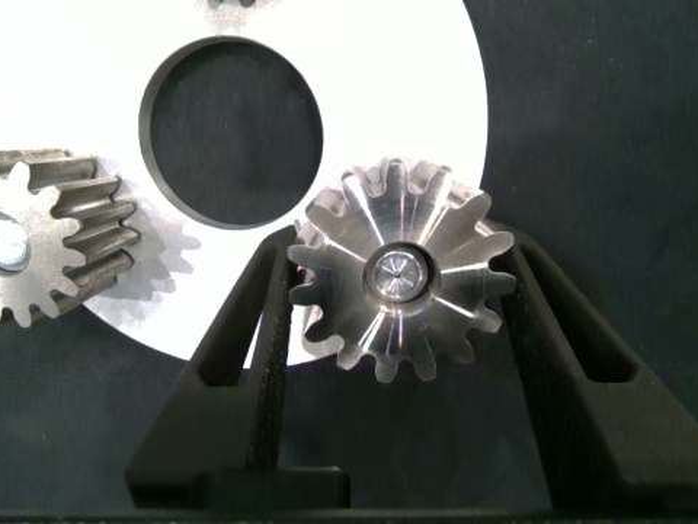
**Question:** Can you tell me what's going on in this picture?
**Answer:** Two black gripper fingers are on either side of a shiny metal gear, with a white round plate and another metal gear nearby on a dark surface.

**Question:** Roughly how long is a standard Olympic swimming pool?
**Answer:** 50 metres.

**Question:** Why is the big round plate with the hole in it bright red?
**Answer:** It isn't red; it's white.

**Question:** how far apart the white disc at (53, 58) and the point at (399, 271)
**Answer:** Somewhere around 0.107 metres.

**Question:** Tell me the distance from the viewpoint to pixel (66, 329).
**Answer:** The camera is 0.156 metres from pixel (66, 329).

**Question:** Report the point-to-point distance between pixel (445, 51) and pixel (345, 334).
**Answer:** roughly 0.074 metres

